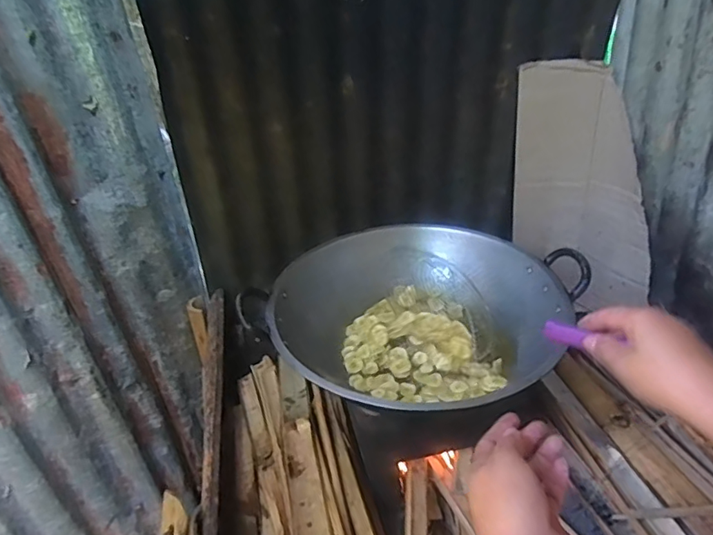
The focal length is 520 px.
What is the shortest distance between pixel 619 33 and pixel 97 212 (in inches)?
37.29

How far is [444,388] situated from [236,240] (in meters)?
0.564

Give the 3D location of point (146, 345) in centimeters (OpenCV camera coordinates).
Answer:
(-41.0, 15.2, 101.0)

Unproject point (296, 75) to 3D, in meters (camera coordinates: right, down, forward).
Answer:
(-0.105, -0.335, 0.903)

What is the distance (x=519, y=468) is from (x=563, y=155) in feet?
2.723

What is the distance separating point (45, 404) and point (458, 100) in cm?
88.3

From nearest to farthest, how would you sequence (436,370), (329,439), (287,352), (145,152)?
(287,352) < (436,370) < (329,439) < (145,152)

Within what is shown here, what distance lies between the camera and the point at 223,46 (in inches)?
33.39

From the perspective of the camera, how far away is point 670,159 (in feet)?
2.808

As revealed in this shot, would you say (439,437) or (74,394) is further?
(74,394)

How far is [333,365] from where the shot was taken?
0.717 metres

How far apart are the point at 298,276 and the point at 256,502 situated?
0.339 m

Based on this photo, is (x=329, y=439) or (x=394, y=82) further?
(x=394, y=82)

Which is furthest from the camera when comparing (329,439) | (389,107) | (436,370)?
(389,107)

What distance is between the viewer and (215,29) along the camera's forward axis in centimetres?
83.0

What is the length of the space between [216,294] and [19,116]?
1.556 feet

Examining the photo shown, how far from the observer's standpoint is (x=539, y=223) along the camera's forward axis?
1.098 m

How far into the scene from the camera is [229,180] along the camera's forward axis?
0.980 m

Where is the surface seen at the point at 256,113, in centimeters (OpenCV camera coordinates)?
(-17.9, -27.6, 93.0)

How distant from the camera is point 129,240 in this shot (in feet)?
2.975

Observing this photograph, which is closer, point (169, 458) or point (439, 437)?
point (439, 437)

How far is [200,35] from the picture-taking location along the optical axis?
828mm

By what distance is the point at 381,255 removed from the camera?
0.872 meters
